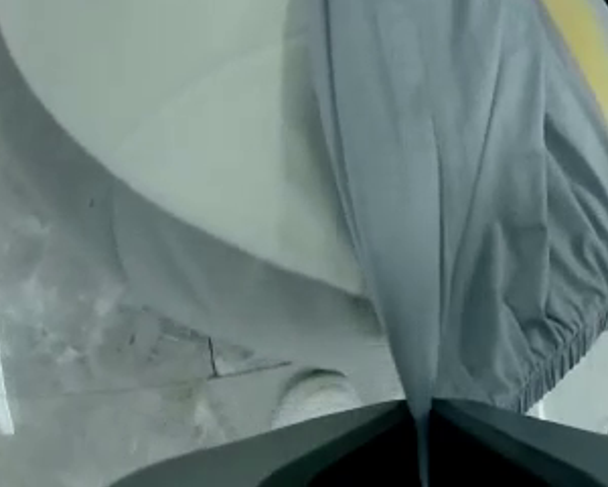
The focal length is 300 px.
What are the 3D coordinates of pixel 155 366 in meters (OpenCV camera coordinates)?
(-0.146, 0.111, 0.290)

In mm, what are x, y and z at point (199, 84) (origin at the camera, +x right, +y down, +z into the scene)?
(-46, -64, 125)

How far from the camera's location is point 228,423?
29.1cm

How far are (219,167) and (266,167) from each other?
19 mm

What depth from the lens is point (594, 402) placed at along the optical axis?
1.317 feet

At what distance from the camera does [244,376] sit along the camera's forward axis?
0.301 metres

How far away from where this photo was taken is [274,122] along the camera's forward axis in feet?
0.419

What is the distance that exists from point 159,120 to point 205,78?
0.025m

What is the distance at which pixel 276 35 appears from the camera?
0.128m

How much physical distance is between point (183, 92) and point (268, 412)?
0.288 meters

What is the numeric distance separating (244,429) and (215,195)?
259 mm

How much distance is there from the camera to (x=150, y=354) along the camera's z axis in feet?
0.955

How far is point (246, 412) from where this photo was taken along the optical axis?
0.297m

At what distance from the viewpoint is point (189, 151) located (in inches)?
5.02

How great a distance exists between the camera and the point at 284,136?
129 millimetres

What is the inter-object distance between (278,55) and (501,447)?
162mm

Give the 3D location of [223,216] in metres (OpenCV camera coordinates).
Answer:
(-0.033, -0.011, 0.132)
